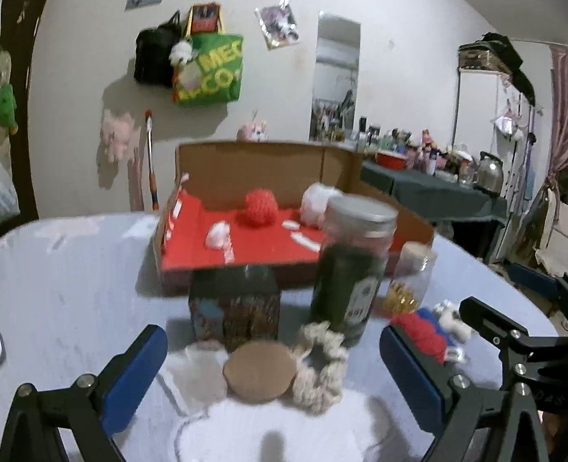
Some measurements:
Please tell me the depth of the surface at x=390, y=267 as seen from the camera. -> 316mm
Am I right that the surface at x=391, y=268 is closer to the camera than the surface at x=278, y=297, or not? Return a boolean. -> False
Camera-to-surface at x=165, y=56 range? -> 885mm
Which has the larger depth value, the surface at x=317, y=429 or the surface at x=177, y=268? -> The surface at x=177, y=268
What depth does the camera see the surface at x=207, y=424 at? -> 131mm
